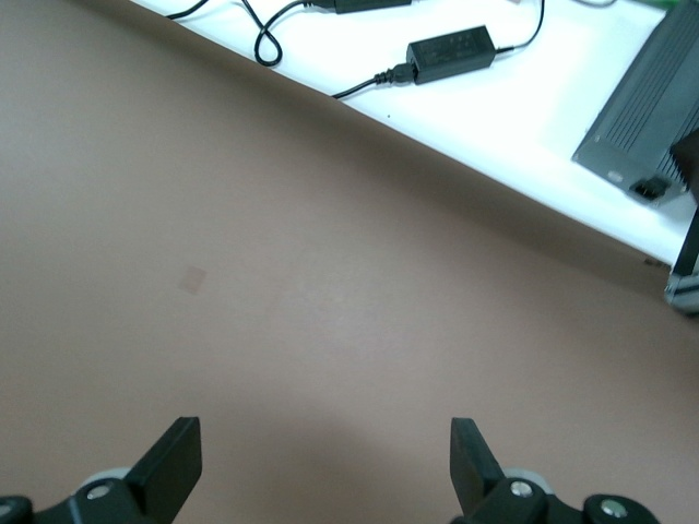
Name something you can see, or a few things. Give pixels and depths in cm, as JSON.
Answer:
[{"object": "power brick", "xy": [448, 49], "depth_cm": 52.6}]

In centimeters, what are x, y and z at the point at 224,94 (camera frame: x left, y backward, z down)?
(16.2, -53.0, -21.7)

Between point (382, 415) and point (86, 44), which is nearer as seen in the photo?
point (382, 415)

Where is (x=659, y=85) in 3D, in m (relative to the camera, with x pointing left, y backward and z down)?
(-0.354, -0.485, -0.209)

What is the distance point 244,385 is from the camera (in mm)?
457

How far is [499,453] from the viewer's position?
0.443 metres

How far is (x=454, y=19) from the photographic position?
1.865 feet

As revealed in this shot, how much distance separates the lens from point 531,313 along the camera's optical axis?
1.554 ft

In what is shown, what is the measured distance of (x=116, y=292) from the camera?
0.478 m

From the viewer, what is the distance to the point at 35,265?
1.587 feet

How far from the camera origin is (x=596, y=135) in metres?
0.471

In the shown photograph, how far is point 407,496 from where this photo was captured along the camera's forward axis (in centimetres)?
43.5

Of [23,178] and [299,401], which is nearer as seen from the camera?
[299,401]

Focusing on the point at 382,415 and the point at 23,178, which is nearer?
the point at 382,415

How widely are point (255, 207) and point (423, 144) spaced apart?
8.57 inches

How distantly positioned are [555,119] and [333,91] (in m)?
0.285

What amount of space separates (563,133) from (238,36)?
1.445ft

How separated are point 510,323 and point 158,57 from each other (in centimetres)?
54.6
